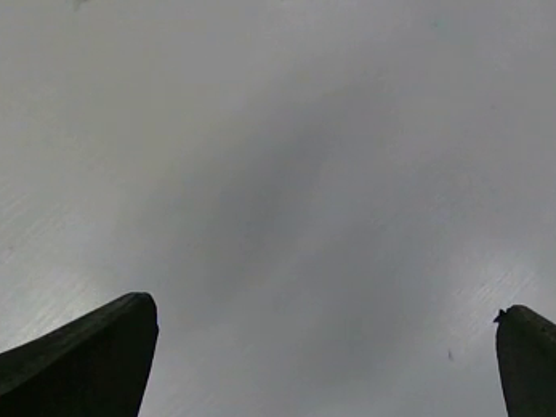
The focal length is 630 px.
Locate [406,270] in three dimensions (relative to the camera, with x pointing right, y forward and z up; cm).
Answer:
(7.3, 35.2, -3.5)

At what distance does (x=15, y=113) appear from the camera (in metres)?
0.33

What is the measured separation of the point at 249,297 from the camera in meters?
0.34

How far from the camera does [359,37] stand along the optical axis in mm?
359

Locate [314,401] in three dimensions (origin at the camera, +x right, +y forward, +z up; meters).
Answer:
(0.020, 0.337, -0.105)

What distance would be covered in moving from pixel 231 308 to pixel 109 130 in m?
0.11

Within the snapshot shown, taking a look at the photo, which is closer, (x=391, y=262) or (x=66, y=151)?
(x=66, y=151)

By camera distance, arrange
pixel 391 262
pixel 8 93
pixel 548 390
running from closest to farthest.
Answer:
pixel 548 390, pixel 8 93, pixel 391 262

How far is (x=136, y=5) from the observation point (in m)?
0.34

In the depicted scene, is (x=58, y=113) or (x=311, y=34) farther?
(x=311, y=34)

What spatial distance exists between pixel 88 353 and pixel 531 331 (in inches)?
3.28

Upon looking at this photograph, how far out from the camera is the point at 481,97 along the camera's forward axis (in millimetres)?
370

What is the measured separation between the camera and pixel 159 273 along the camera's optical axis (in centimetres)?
33.0

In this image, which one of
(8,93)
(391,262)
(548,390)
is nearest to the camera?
(548,390)

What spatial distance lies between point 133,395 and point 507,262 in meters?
0.28

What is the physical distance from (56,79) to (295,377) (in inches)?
7.69

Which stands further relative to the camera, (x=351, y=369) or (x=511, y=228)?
(x=511, y=228)

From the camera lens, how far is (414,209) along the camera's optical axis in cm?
35.6

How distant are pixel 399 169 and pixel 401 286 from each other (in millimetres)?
67

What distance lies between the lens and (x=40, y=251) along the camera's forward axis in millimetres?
321

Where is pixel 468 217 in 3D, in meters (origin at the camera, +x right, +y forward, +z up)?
(0.112, 0.362, -0.005)

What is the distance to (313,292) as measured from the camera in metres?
0.34

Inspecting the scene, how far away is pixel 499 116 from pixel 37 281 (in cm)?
27.1
